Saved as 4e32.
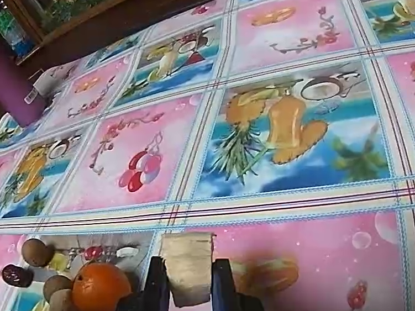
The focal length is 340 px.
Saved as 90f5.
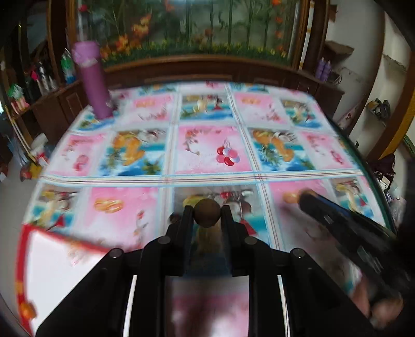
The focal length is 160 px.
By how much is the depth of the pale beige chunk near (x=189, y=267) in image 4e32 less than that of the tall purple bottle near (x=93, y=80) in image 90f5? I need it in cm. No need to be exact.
15 centimetres
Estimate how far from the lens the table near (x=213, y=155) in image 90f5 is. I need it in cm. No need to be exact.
27 centimetres
